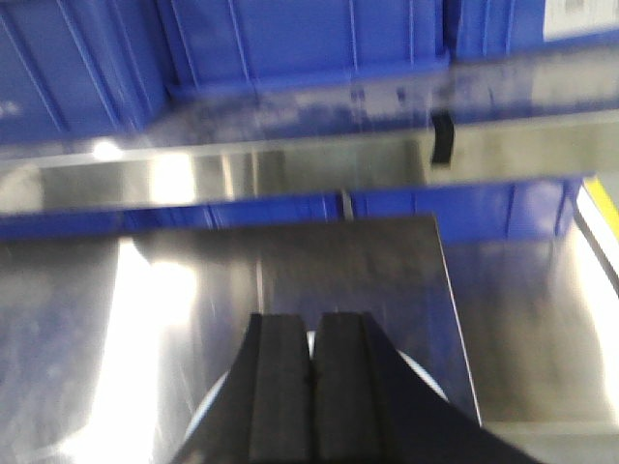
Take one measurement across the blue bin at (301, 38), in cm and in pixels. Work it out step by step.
Physical size ≈ 31.6 cm
Opposite edges: (171, 48), (442, 28)
Apparent size = sqrt((442 - 171)^2 + (48 - 28)^2) = 272 px
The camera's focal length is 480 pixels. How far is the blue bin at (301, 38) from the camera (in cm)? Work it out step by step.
Distance = focal length * physical size / apparent size = 480 * 31.6 / 272 = 55.8 cm
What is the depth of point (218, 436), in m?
0.07
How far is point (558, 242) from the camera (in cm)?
102.9
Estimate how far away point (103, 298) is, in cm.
46.9
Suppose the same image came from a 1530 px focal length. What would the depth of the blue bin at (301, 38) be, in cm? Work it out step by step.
Distance = focal length * physical size / apparent size = 1530 * 31.6 / 272 = 177.8 cm
